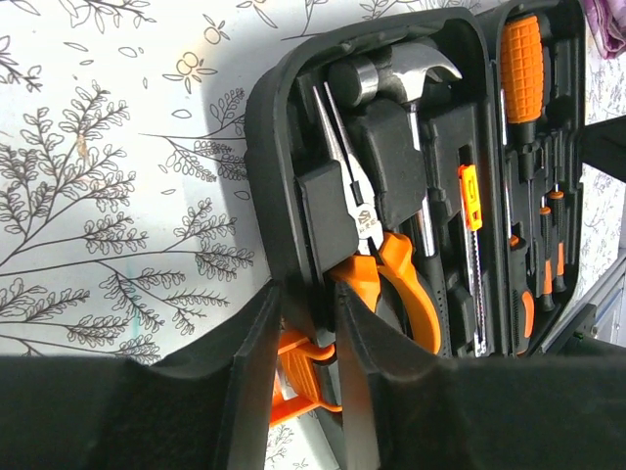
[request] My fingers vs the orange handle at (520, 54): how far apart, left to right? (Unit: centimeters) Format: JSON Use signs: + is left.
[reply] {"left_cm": -13}
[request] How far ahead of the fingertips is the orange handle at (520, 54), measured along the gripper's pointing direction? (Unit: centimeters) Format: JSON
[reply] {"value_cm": 15}
